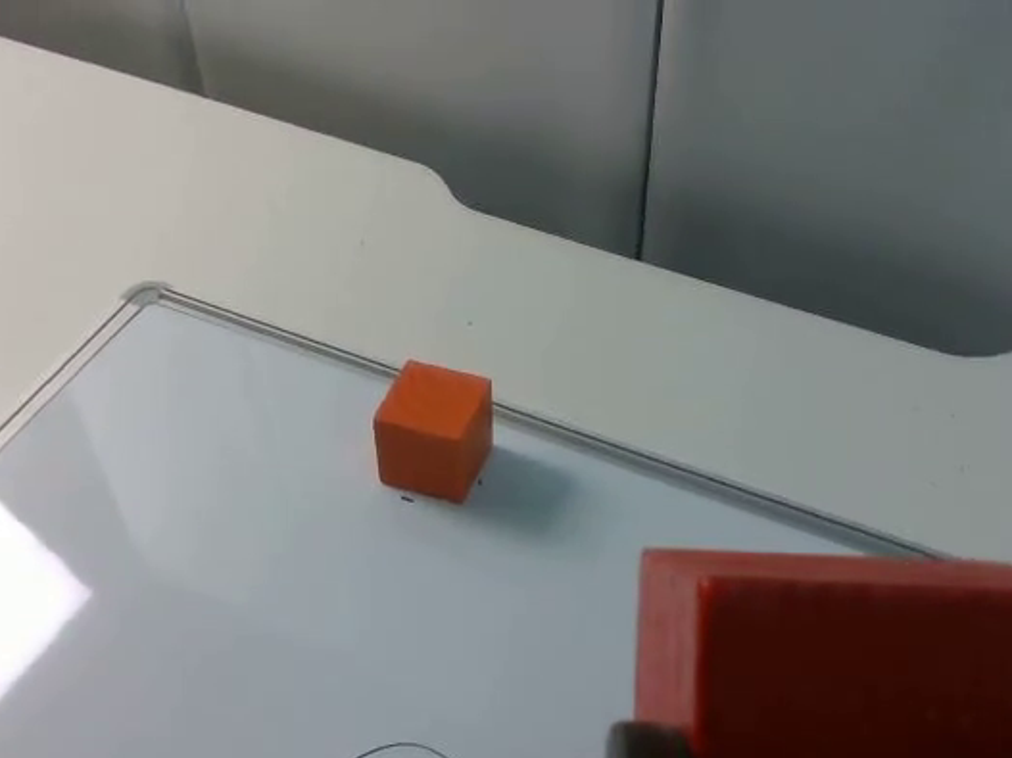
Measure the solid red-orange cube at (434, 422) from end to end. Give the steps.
True span ≈ 6.8 cm
Opposite edges: (418, 493), (447, 370)
Span in pixels = √((447 − 418)² + (493 − 370)²) = 126 px
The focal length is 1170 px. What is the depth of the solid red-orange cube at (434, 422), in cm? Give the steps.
Depth = focal length × true span ÷ span in pixels = 1170 × 6.8 ÷ 126 = 63.1 cm
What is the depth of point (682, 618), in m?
0.118
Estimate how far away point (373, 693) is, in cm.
55.8
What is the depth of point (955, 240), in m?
0.717
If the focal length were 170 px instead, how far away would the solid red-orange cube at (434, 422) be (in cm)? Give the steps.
Depth = focal length × true span ÷ span in pixels = 170 × 6.8 ÷ 126 = 9.2 cm
